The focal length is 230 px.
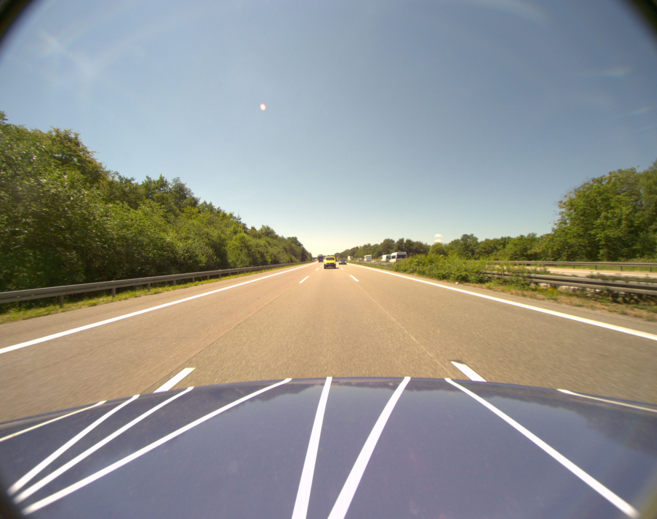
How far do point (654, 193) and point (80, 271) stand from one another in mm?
58753

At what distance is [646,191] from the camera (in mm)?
29333

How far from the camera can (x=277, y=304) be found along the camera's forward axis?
8.56 metres

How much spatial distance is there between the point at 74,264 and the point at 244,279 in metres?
10.0

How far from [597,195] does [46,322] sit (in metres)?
48.1

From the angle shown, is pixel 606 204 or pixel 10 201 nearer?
pixel 10 201

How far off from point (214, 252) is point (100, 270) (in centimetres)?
1209

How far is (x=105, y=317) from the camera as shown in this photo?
7245 mm

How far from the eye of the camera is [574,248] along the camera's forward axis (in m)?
29.3

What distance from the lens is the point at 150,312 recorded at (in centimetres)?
777

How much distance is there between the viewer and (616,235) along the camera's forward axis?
26.1 m

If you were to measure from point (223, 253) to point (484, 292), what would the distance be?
28.6m

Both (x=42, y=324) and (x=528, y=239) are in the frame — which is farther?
(x=528, y=239)

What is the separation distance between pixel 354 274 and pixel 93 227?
18650 mm

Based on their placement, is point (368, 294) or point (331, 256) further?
point (331, 256)

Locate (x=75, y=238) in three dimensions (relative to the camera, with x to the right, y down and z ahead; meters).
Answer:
(-17.04, -1.58, 15.48)

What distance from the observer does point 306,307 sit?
7907 millimetres

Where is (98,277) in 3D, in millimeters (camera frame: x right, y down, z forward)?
(-16724, 1101, 16662)

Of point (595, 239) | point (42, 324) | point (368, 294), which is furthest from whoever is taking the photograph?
point (595, 239)

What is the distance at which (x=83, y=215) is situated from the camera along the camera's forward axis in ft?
50.1

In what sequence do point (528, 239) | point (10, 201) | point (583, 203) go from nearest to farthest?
point (10, 201)
point (583, 203)
point (528, 239)

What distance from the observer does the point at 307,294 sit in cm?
1089

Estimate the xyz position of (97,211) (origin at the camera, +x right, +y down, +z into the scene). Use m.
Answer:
(-15.66, -3.41, 15.55)
